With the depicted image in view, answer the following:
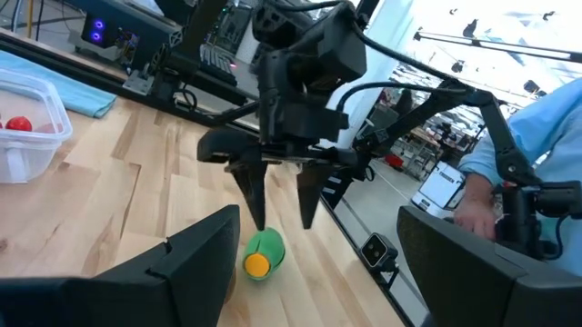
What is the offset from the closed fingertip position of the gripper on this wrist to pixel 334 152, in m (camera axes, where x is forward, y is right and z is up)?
(0.230, 0.037, 0.035)

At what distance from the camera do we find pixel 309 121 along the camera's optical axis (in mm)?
293

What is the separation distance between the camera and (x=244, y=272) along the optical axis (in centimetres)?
35.6

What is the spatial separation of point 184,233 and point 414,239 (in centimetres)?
7.0

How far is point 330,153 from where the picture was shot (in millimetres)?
336

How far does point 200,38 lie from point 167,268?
0.66 meters

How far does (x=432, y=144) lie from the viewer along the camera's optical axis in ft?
13.07

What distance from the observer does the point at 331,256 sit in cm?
47.5

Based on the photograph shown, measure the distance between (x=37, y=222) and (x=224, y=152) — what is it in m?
0.20

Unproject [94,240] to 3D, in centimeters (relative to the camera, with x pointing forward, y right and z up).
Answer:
(29.7, -20.3, -7.5)

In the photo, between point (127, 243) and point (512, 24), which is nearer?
point (127, 243)

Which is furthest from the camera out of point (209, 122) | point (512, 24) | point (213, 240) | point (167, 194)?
point (512, 24)

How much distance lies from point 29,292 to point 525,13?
4.91m

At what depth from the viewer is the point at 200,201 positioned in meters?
0.45

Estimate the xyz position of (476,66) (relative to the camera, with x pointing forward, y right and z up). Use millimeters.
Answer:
(3943, 2468, 1348)

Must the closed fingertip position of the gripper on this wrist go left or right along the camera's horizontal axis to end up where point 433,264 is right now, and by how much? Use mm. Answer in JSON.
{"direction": "right", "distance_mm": 30}

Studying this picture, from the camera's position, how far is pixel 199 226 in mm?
84

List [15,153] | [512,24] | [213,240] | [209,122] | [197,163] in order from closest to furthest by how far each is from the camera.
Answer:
[213,240] → [15,153] → [197,163] → [209,122] → [512,24]

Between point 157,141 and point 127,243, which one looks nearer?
point 127,243

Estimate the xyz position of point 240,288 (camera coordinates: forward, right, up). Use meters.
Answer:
(0.329, -0.059, -0.137)

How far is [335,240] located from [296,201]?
0.391ft

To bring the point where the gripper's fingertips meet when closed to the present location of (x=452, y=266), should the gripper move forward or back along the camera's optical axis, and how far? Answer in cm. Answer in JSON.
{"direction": "back", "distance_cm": 3.4}

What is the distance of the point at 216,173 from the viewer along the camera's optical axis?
0.55 meters

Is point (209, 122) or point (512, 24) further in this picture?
point (512, 24)

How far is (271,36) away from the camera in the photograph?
0.33 metres

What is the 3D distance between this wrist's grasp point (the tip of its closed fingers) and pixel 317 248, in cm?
38.7

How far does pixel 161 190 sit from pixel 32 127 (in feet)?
0.57
